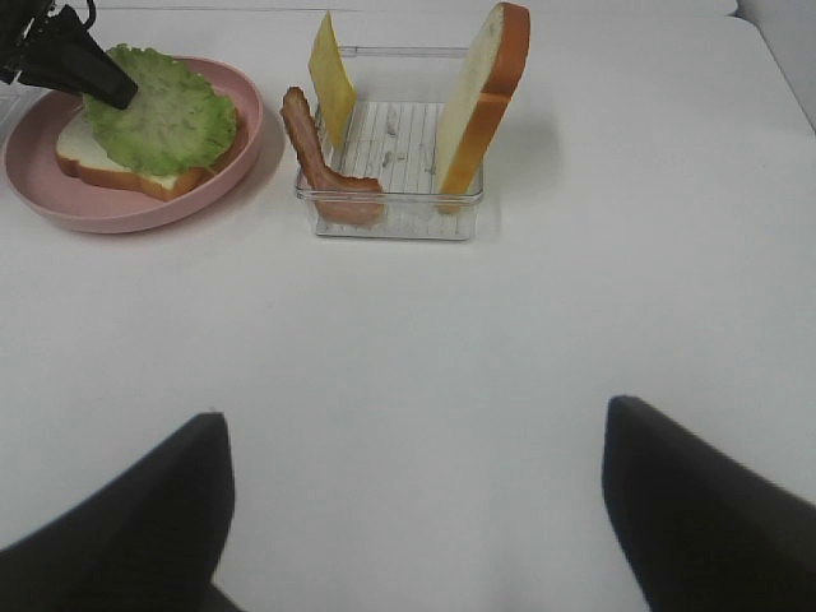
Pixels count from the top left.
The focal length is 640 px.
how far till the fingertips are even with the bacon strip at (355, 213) Something like 0.34 m.
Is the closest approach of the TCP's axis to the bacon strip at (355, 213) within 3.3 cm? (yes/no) no
